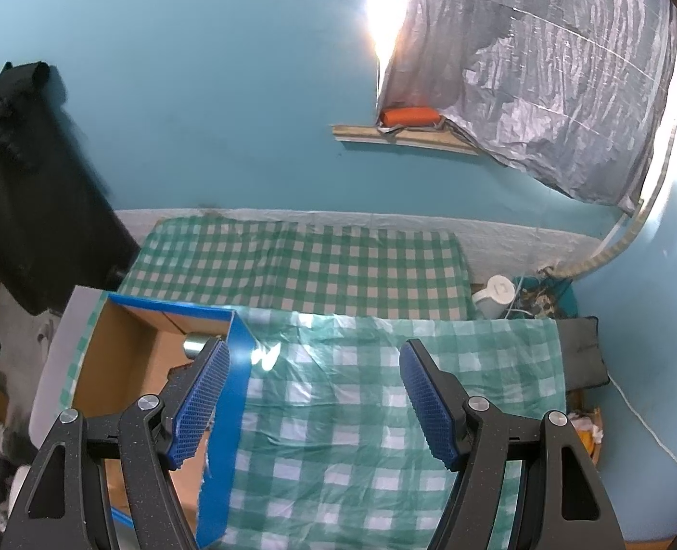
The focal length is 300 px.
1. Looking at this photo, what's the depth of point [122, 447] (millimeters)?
The camera is 50 mm from point [122, 447].
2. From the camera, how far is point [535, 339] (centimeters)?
40.4 cm.
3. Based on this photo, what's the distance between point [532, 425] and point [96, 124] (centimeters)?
It comes to 117.6 cm.
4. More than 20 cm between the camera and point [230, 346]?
Yes
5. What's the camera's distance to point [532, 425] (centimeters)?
Somewhere near 7.2 cm.
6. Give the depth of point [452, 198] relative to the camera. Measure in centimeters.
Around 84.5 cm.
